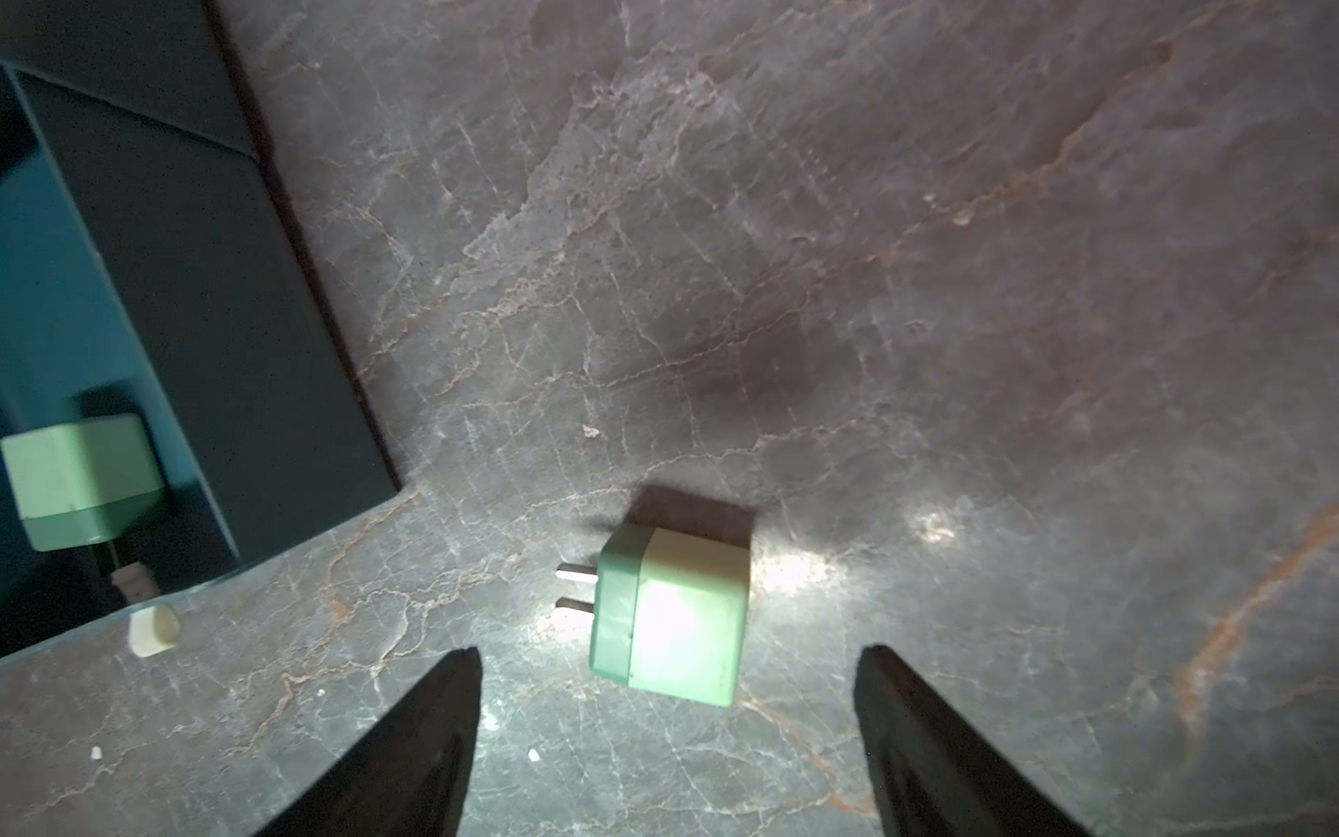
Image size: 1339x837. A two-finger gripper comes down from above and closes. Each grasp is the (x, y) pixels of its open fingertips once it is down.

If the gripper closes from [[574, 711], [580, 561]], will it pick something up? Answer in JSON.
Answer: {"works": false, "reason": "slips"}

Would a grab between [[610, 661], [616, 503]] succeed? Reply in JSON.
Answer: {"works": true}

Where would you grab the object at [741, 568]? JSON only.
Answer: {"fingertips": [[589, 491], [761, 700]]}

